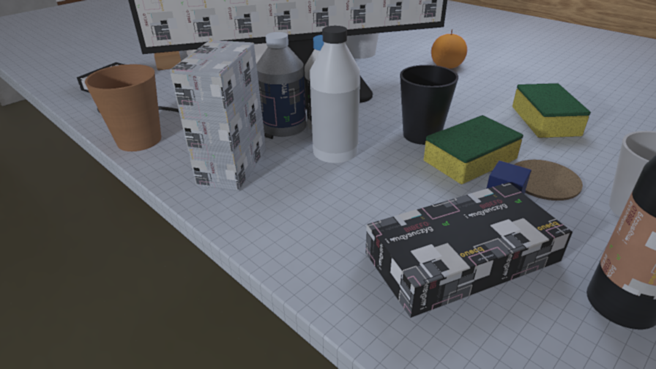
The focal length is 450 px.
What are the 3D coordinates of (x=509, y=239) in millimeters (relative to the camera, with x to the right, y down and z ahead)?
(172, 52, 429)

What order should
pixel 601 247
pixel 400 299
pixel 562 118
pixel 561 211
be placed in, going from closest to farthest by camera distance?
pixel 400 299 < pixel 601 247 < pixel 561 211 < pixel 562 118

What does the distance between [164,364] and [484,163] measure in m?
0.973

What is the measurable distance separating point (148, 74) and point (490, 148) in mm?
480

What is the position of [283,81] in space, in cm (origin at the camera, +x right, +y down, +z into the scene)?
(-6.1, -14.3, 62.8)

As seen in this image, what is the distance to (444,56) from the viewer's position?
84.9cm

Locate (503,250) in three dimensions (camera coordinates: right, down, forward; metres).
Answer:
(0.162, 0.060, 0.417)

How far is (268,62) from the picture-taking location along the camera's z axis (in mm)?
625

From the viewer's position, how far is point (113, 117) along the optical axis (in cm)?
61.1

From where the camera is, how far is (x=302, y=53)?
2.583ft

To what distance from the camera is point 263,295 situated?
17.71 inches

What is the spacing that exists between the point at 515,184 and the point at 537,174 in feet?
0.303

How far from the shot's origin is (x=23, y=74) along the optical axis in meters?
0.899

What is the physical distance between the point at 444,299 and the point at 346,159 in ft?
0.859

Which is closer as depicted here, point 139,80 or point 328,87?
point 328,87

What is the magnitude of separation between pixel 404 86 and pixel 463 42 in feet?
1.018

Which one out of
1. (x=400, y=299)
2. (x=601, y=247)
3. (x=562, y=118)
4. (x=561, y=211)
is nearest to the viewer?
(x=400, y=299)

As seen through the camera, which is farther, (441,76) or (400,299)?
(441,76)

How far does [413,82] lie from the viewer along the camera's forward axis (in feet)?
2.160

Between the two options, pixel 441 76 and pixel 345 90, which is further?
pixel 441 76

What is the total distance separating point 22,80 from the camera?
0.872 metres

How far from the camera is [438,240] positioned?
16.90 inches

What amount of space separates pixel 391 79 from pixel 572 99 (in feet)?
1.014
